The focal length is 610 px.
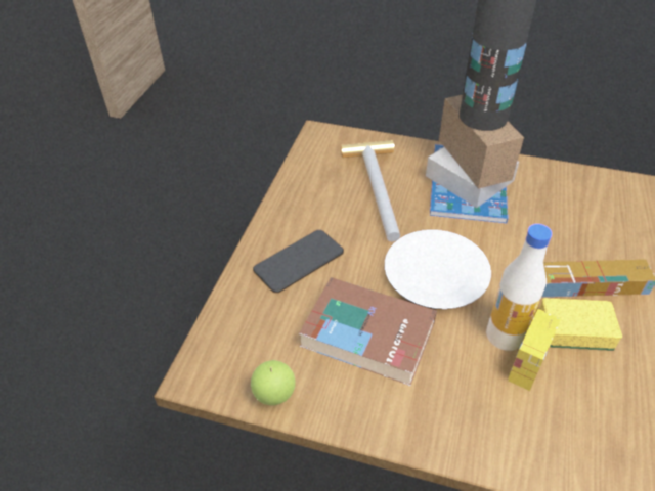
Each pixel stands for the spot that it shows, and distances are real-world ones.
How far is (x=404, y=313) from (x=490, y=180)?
1.079 feet

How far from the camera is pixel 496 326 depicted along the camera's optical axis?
0.926 metres

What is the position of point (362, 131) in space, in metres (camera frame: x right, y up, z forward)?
(0.079, 0.255, 1.356)

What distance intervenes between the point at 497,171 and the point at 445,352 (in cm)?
36.3

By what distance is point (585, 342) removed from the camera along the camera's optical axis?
933 mm

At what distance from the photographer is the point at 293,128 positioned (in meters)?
2.568

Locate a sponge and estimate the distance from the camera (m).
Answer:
(583, 324), 0.933 m

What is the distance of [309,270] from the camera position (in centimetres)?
105.8

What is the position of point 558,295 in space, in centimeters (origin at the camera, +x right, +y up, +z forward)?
(38.6, -8.3, 101.7)

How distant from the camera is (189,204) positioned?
224.4 cm

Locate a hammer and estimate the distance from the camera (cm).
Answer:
(377, 180), 119.8 cm

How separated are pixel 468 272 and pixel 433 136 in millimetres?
1555

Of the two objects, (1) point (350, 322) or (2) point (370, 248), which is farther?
(2) point (370, 248)

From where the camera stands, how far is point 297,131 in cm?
255.2

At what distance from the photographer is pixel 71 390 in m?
1.707

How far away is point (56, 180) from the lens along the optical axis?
2.349 m

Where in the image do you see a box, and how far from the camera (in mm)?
(480, 147), 1075 mm

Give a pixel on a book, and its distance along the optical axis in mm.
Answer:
(368, 329), 937 mm

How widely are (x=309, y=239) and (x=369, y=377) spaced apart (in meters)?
0.302

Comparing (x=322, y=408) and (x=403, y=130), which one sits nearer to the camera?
(x=322, y=408)

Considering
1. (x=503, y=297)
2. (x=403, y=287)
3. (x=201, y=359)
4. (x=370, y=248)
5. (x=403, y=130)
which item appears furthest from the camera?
(x=403, y=130)
